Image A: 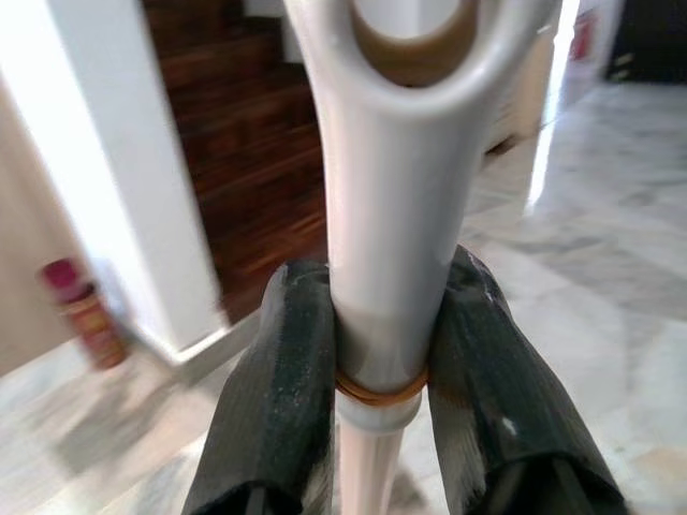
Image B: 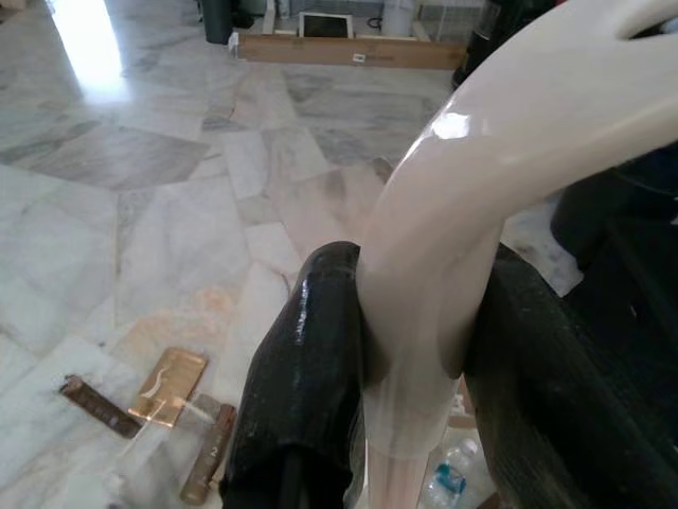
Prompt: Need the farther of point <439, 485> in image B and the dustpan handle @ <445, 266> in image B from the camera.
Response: Point <439, 485> in image B is further.

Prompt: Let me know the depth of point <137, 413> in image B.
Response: Roughly 75.8 centimeters from the viewpoint.

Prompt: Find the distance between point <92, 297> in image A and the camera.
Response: Somewhere near 105.8 centimeters.

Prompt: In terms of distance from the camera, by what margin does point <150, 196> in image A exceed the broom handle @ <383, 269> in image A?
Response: About 81.2 centimeters further away.

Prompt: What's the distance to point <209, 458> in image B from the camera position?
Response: Around 70.9 centimeters.

